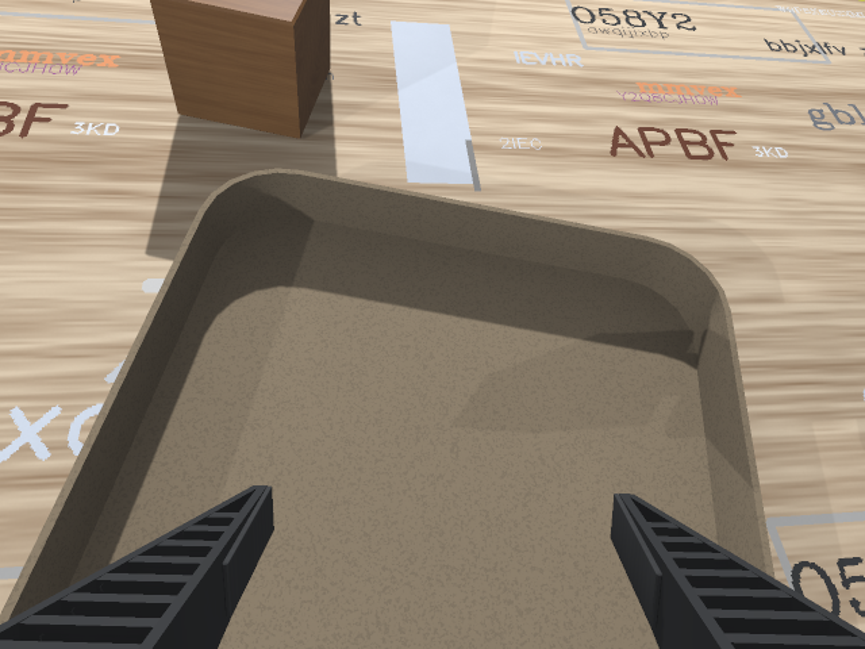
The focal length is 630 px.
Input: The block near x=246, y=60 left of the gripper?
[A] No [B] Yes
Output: B
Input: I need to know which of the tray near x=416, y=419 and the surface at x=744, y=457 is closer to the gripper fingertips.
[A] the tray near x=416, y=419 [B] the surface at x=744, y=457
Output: A
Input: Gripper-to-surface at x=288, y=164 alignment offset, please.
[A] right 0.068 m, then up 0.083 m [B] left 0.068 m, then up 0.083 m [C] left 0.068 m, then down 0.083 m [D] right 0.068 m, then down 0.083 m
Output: B
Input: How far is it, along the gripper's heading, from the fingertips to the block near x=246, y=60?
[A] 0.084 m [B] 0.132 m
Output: B
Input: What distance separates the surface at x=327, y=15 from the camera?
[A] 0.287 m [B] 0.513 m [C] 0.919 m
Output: A
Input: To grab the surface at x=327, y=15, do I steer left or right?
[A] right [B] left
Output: B
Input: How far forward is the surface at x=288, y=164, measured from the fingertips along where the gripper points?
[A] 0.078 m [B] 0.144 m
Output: B
